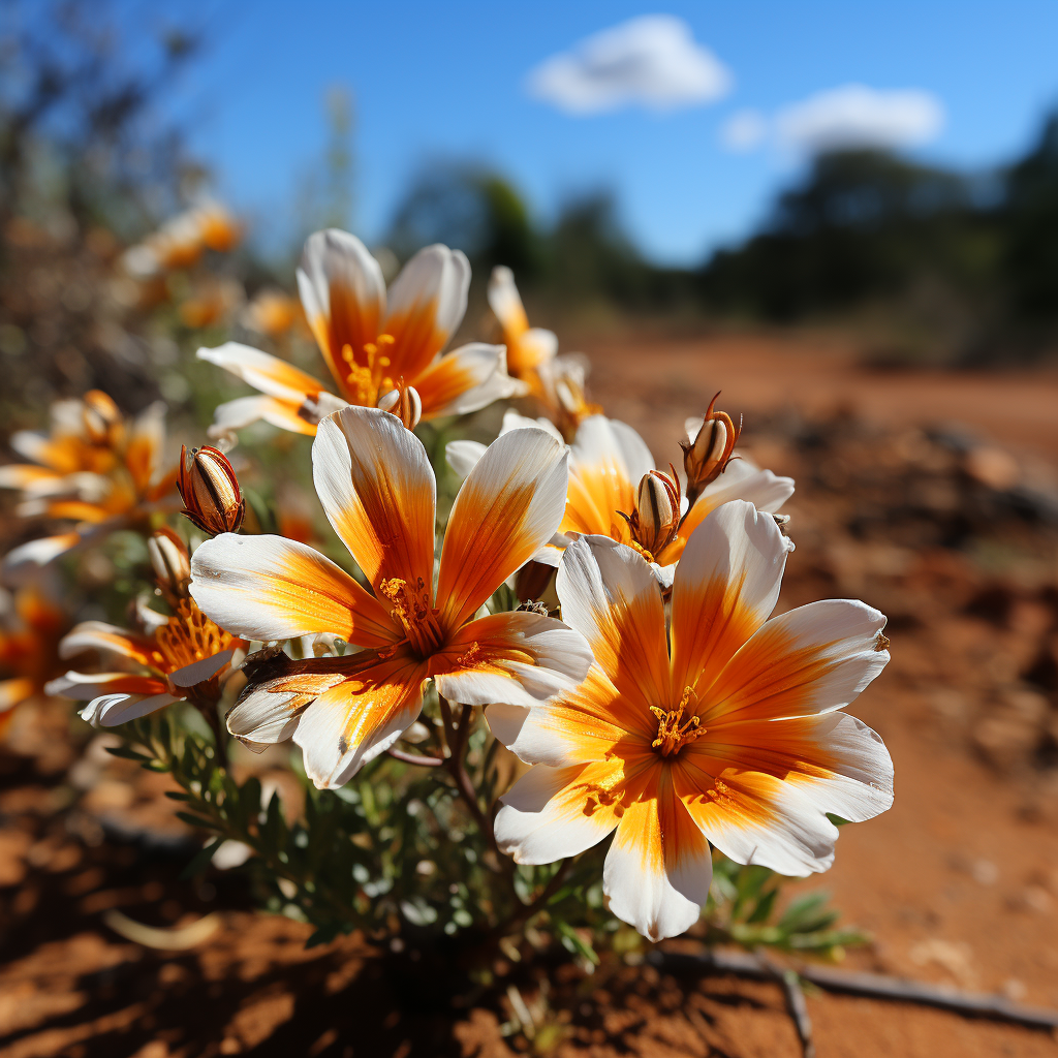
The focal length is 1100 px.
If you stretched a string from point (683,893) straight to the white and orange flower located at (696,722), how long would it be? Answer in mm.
26 millimetres
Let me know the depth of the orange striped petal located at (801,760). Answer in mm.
141 millimetres
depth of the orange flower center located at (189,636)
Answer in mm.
165 millimetres
